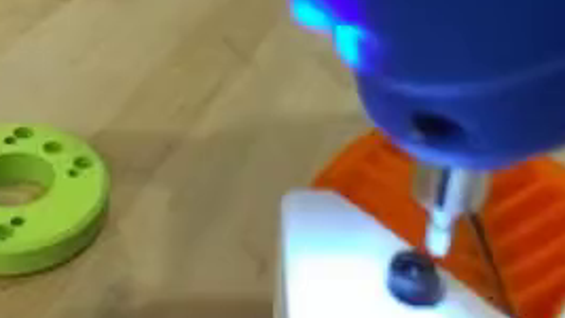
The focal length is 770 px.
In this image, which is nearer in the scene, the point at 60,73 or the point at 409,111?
the point at 409,111

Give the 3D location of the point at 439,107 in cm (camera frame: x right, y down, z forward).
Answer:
(2.4, -0.8, 11.9)

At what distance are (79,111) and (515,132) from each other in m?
0.353

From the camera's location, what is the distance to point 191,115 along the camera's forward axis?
451 millimetres

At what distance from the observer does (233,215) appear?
0.394 metres

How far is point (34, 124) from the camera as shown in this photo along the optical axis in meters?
0.424

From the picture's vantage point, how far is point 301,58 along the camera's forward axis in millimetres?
519

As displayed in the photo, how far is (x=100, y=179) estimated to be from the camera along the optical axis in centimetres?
37.1

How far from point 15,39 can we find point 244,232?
0.694 feet

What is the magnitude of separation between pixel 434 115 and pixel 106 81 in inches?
14.49

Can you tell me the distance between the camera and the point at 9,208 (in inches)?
13.62

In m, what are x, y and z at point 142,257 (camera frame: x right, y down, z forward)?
(-0.066, 0.046, 0.363)

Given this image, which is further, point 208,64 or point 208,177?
point 208,64

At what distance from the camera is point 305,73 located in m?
0.503

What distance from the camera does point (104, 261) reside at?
0.357m

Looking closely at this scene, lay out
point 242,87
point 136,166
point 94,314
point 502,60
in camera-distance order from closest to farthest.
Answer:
1. point 502,60
2. point 94,314
3. point 136,166
4. point 242,87

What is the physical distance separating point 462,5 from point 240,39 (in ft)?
1.401

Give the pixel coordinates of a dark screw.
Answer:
(413,276)
